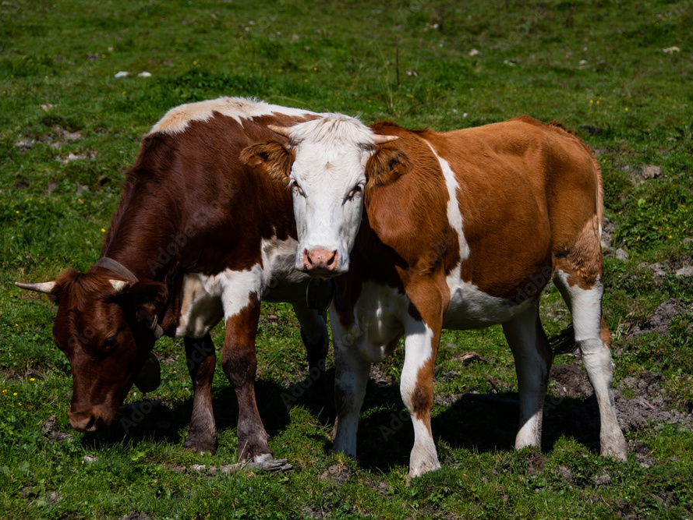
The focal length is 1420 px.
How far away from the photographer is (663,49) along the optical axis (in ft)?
123

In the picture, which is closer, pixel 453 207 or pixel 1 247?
pixel 453 207

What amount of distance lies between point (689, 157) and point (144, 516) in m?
14.1

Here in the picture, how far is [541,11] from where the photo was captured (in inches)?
1765

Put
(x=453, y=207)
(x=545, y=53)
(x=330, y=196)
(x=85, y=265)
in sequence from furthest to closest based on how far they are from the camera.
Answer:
(x=545, y=53), (x=85, y=265), (x=453, y=207), (x=330, y=196)

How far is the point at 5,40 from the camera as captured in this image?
118 ft

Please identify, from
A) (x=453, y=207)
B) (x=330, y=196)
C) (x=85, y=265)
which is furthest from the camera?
(x=85, y=265)

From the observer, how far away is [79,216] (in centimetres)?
2014

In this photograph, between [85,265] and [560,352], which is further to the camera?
[85,265]

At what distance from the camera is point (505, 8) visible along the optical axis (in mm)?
46130

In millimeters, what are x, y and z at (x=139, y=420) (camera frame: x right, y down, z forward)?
(-1891, 1465, 12961)

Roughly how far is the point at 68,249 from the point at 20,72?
1350cm

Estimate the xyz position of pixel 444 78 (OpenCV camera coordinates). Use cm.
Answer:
(216, -400, 3120)

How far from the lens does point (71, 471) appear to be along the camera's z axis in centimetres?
1086

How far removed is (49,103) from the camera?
26912 mm

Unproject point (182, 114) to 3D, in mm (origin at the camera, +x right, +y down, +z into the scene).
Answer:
(-1534, -1359, 13246)

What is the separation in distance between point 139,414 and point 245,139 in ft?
8.91

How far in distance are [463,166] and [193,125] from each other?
2.53 meters

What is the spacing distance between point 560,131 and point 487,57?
23.5 m

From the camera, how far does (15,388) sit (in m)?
13.1

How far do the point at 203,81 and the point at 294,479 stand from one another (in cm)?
1820

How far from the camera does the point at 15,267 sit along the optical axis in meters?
17.8

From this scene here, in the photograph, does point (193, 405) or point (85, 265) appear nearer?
point (193, 405)
